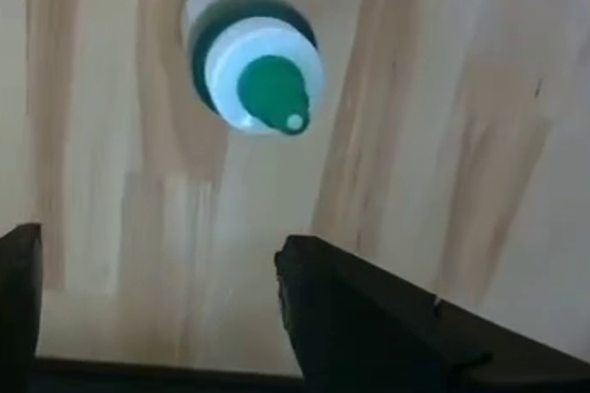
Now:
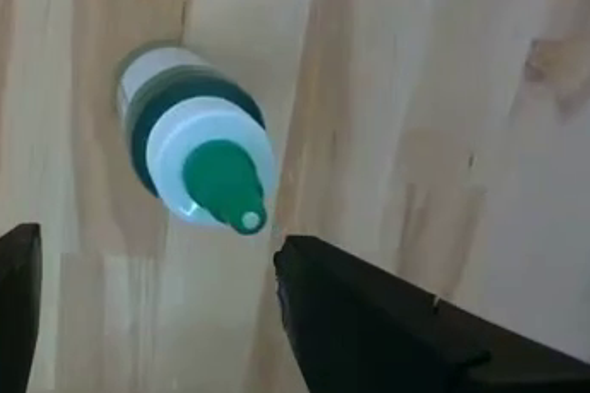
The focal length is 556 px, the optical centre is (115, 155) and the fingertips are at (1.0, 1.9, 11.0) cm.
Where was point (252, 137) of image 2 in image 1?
[301, 52]
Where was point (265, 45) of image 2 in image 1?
out of view
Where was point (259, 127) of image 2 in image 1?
[309, 43]
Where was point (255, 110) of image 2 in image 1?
[307, 29]
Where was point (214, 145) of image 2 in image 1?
[266, 60]
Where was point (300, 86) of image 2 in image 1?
[363, 12]
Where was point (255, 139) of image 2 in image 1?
[304, 53]
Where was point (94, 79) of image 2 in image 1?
[160, 6]
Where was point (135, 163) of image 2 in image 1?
[196, 82]
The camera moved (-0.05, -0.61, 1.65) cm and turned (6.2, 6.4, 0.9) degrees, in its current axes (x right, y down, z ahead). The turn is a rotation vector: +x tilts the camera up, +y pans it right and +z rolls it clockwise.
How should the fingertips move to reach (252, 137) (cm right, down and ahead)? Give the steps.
Same point in image 1: (301, 52)
Lens distortion: small
Corrected for the turn = (301, 52) rotated by (-6.2, -6.4, -0.9) degrees = (231, 113)
Shift in y = 113 − 137 = -24 px
Pixels from centre = 113 − 155 = -42 px
Depth = (focal length × move down − pixels from centre × move ahead) ÷ shift = (556 × (-0.61) − (-42) × 1.65) ÷ (-24) = (-339.16 − (-69.3)) ÷ (-24) = -269.86 ÷ (-24) = 11.2 cm
Right of the camera = (x − centre x) × depth ÷ focal length = (252 − 115) × 11.2 ÷ 556 = 2.8 cm
Down from the camera = (y − centre y) × depth ÷ focal length = (137 − 155) × 11.2 ÷ 556 = -0.4 cm
From the fingertips = (right, down, depth) − fingertips = (2.8, -0.4, 11.2) − (1.0, 1.9, 11.0) = (1.8, -2.3, 0.2) cm
Between the fingers? no
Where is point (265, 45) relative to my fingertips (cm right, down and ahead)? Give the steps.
Same point in image 1: out of view, so can't triangulate
Depth by eye ≈ 20.8 cm
Right of the camera = (x − centre x) × depth ÷ focal length = (265 − 115) × 20.8 ÷ 556 = 5.6 cm
Down from the camera = (y − centre y) × depth ÷ focal length = (45 − 155) × 20.8 ÷ 556 = -4.1 cm
From the fingertips = (right, down, depth) − fingertips = (5.6, -4.1, 20.8) − (1.0, 1.9, 11.0) = (4.6, -6.0, 9.8) cm
Between the fingers? no
